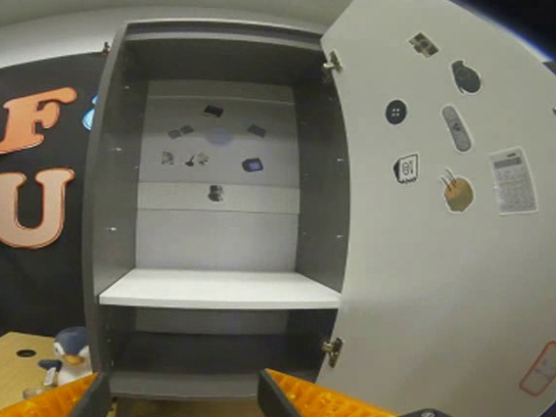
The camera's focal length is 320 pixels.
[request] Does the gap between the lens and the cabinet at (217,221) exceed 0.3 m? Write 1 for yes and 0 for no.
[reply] 1
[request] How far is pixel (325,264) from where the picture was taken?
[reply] 0.59 m
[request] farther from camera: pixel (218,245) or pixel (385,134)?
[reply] pixel (218,245)
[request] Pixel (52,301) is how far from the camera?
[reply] 0.77 m
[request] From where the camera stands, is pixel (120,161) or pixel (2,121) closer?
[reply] pixel (120,161)
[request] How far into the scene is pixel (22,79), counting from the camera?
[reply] 0.81 m
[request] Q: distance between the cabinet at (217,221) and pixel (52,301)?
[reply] 0.65 m
